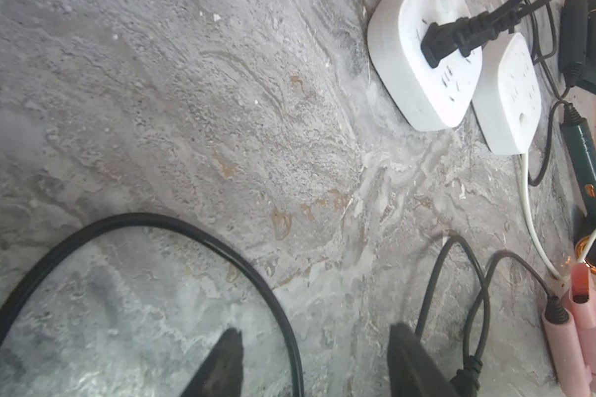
- Fingertips to the white square power strip at 432,93: how far in mm?
- 168 millimeters.
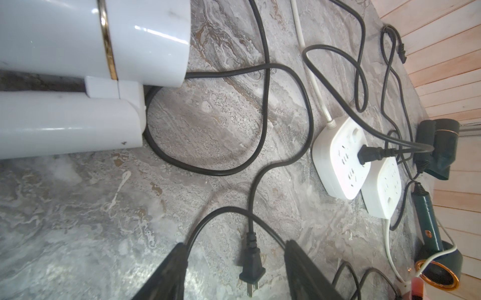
- Fingertips to the plug at 252,273: how far in mm?
- 83 millimeters.
